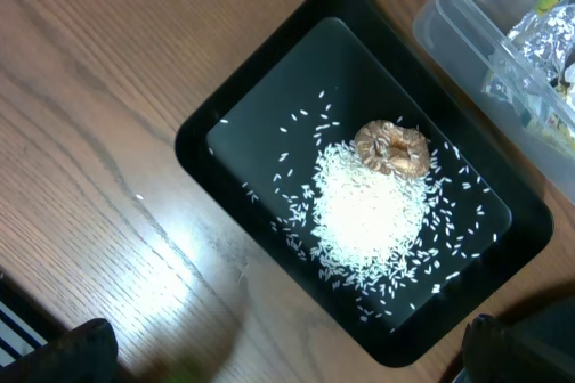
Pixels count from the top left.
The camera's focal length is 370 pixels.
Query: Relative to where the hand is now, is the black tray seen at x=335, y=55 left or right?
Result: Right.
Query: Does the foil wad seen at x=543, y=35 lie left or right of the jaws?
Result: I'm going with right.
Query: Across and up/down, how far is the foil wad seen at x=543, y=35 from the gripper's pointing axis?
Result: To center the foil wad seen at x=543, y=35 on the tool axis, the gripper moves 199 mm to the right and 65 mm up.
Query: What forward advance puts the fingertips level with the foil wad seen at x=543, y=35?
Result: Roughly 248 mm.
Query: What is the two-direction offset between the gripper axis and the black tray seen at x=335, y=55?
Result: Shift 38 mm to the right and 49 mm up.
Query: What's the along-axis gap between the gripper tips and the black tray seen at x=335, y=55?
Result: That'd be 264 mm.
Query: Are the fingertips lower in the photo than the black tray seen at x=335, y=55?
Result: Yes.
